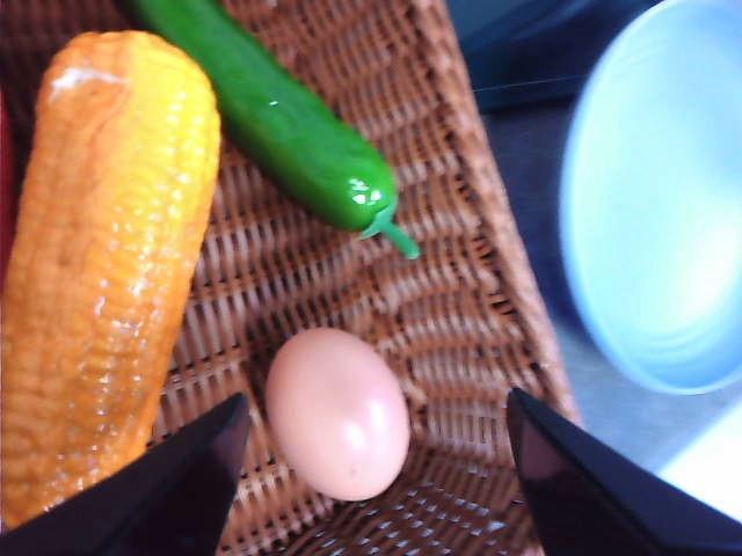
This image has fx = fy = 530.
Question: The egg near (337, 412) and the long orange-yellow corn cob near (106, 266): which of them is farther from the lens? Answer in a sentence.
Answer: Of the egg near (337, 412) and the long orange-yellow corn cob near (106, 266), the one sitting further away is the egg.

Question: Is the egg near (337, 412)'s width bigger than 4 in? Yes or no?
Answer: No

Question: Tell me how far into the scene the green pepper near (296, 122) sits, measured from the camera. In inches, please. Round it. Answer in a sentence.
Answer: Measured from the camera, the green pepper near (296, 122) is 7 in away.

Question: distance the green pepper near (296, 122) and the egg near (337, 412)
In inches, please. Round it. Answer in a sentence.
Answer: From the green pepper near (296, 122) to the egg near (337, 412) it is 4 in.

